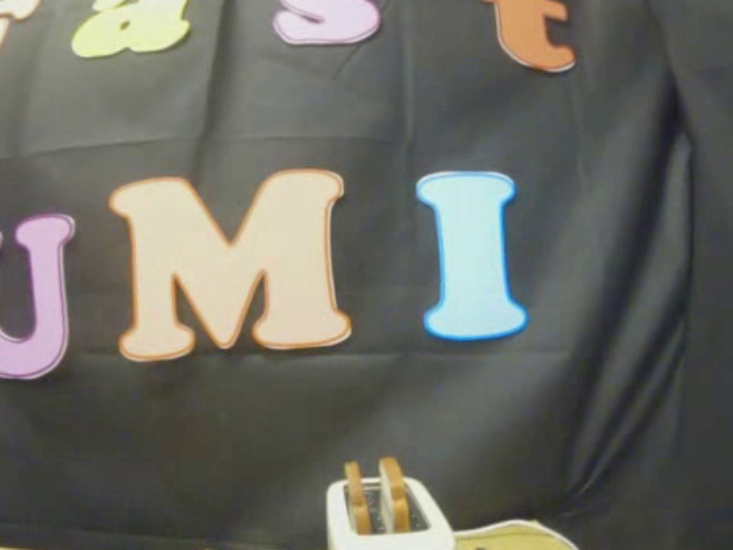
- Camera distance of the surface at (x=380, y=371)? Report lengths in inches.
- The surface at (x=380, y=371) sits about 31.4 inches away.
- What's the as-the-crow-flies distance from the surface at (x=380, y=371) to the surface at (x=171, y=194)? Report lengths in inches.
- About 18.4 inches, straight-line.
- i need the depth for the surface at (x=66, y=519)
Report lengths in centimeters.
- I'd estimate 70.5 centimeters.
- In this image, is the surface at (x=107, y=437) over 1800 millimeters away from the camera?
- no
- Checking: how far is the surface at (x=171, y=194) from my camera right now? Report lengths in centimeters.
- Depth: 75.8 centimeters.
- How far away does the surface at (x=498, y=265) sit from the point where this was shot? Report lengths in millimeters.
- It's about 811 millimeters away.
